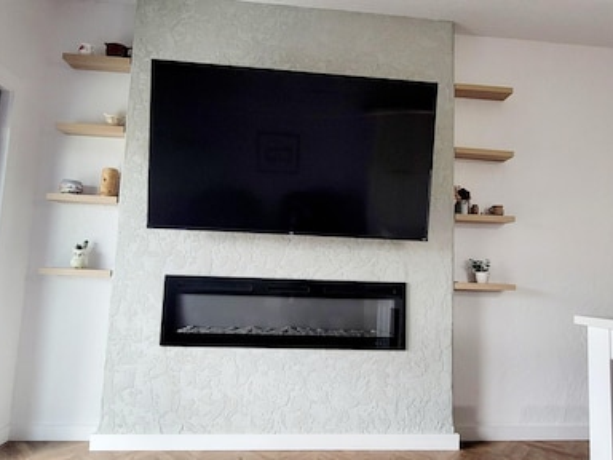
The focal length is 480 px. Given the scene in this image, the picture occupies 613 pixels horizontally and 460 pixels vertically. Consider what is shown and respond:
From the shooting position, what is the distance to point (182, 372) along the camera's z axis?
2.68 m

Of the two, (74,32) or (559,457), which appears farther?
(74,32)

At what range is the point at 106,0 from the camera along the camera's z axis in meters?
3.07

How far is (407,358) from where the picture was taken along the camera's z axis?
2.73m

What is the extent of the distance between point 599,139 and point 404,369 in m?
2.07

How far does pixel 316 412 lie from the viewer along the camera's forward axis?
2678mm

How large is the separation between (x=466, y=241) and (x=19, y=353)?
9.02 feet

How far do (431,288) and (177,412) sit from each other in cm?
159

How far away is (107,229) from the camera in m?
2.93

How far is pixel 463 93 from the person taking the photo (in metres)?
3.04

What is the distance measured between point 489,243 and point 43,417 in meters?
2.86

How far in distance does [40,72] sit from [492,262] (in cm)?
301

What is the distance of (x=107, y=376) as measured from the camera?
105 inches

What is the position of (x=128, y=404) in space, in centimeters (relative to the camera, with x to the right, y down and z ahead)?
(-96, 95, 266)

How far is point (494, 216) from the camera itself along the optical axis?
289 cm

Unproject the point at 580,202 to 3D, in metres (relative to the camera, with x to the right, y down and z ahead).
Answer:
(1.85, -0.19, 3.09)

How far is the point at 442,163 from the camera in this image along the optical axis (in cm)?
289

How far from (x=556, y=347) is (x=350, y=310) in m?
1.39

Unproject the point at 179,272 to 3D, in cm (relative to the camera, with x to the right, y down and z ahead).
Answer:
(-71, 24, 276)

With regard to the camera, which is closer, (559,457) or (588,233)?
(559,457)
